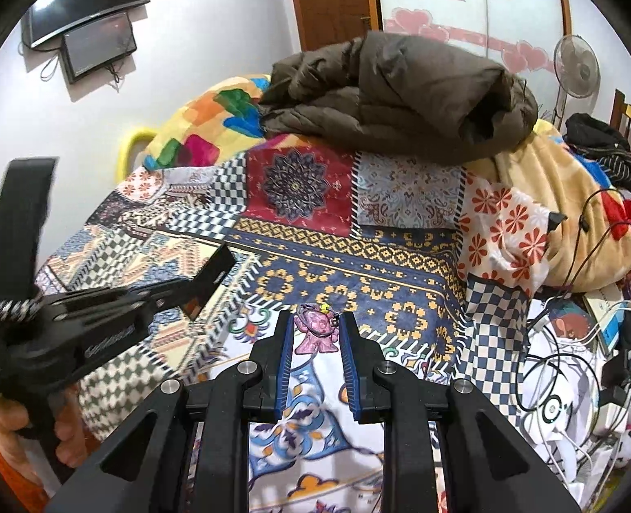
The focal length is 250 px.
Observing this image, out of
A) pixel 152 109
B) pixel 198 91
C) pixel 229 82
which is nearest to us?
pixel 229 82

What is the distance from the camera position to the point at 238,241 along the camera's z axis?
1.073 feet

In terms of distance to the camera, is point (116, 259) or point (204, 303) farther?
point (116, 259)

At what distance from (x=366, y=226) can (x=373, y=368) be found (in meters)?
0.294

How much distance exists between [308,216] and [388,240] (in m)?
0.130

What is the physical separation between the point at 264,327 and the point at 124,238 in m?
0.377

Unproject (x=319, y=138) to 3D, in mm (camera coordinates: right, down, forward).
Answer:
(7, -187, 368)

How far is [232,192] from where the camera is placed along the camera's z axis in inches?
17.83

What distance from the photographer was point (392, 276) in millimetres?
260

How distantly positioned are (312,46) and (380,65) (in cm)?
261.4

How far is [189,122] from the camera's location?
582 millimetres

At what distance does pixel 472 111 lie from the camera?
0.187 meters

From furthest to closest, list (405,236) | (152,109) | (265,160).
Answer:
(152,109) > (265,160) > (405,236)

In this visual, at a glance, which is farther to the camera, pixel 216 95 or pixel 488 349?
pixel 216 95

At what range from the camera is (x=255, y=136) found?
545mm

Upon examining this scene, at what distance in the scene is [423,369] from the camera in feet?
0.626

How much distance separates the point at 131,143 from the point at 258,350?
4.614 ft

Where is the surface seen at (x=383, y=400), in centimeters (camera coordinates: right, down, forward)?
(2.1, 4.4, 6.6)

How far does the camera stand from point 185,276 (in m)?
0.301

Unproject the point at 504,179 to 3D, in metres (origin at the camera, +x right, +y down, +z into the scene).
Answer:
(0.283, -0.115, 0.284)

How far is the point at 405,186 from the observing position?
1.048 ft

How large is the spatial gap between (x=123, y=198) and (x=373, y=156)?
26.69 inches

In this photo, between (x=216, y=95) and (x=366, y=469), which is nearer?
(x=366, y=469)
